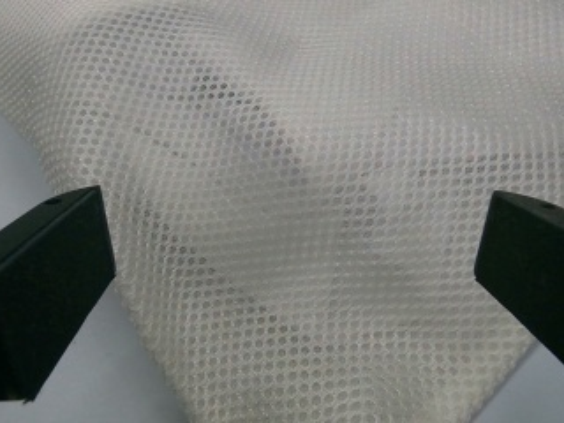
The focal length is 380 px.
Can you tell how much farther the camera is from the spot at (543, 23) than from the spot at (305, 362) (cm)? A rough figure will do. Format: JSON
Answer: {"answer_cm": 6}
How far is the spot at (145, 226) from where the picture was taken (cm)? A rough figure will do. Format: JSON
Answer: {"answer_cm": 14}
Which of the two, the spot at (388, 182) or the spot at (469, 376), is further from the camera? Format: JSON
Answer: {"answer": "spot at (388, 182)"}
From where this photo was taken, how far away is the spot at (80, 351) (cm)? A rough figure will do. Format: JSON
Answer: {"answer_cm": 15}
